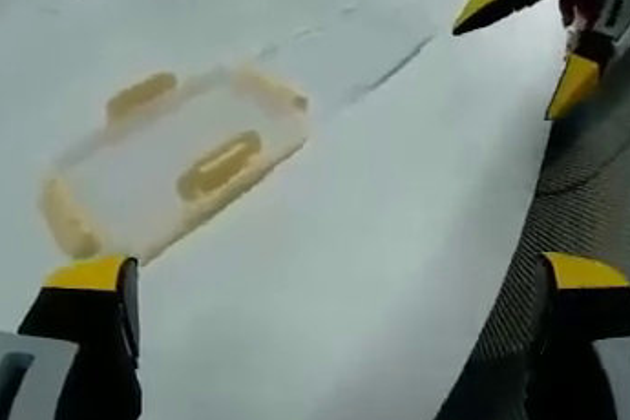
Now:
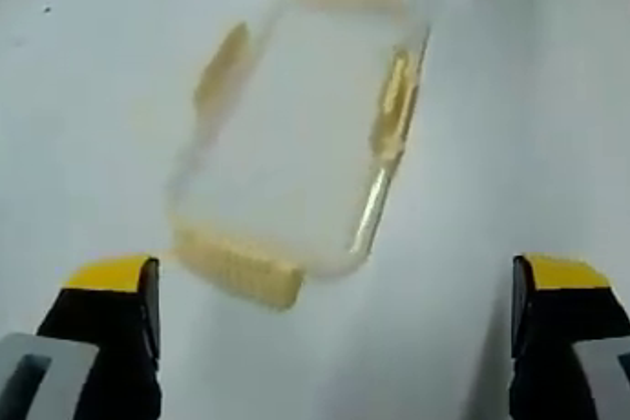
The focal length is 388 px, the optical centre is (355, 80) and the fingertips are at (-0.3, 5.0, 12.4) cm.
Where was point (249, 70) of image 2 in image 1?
[162, 109]
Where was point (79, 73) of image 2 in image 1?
[65, 55]
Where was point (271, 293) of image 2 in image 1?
[73, 246]
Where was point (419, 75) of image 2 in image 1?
[269, 169]
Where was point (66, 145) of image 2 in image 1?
[24, 97]
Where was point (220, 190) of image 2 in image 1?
[88, 175]
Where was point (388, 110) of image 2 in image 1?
[203, 170]
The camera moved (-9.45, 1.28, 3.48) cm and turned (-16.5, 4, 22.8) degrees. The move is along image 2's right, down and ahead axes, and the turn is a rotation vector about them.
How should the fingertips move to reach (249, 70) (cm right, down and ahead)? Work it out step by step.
In image 1: (162, 109)
Lens distortion: too large to triangulate
Depth by eye: about 23.1 cm
Right of the camera: about -6.5 cm
Down from the camera: about -0.6 cm
Offset = (right, down, depth) - fingertips = (-6.5, -0.6, 23.1) - (-0.3, 5.0, 12.4) = (-6.2, -5.6, 10.7) cm
If I closed now, would that point be between the fingertips? no
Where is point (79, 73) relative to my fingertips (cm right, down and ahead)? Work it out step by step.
In image 1: (65, 55)
Lens distortion: too large to triangulate
Depth by eye: about 26.1 cm
Right of the camera: about -22.8 cm
Down from the camera: about -0.5 cm
Offset = (right, down, depth) - fingertips = (-22.8, -0.5, 26.1) - (-0.3, 5.0, 12.4) = (-22.5, -5.5, 13.7) cm
If I closed now, would that point be between the fingertips? no
